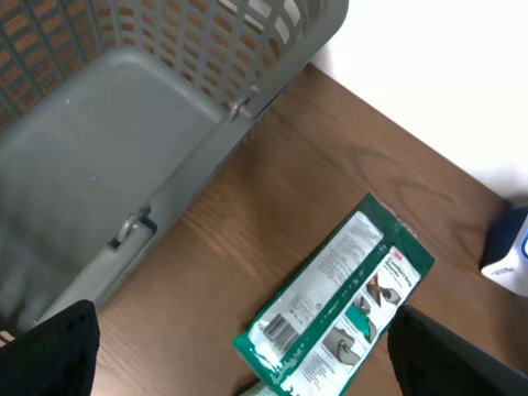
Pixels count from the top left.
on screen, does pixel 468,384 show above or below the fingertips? Below.
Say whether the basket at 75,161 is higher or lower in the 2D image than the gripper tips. Higher.
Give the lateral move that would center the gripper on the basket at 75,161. 8.9 inches left.
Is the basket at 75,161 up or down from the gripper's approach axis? Down.
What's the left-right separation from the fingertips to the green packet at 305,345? 2.7 inches right.
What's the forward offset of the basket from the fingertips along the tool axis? ~14.5 inches.
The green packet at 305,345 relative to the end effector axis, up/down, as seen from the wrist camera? 10.7 inches down.
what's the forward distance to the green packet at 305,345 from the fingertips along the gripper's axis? ~9.1 inches.
